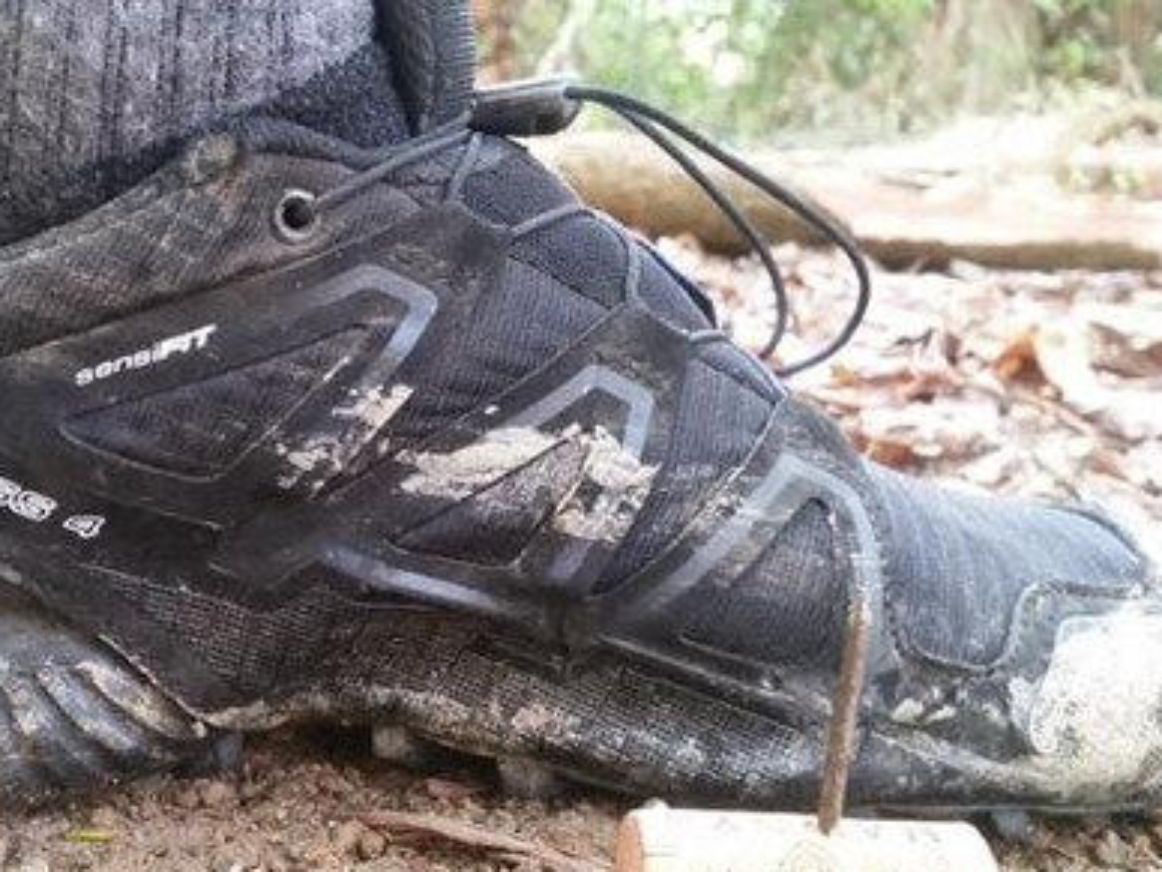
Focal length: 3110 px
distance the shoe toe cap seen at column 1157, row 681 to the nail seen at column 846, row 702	7 cm
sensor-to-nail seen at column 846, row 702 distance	40 cm
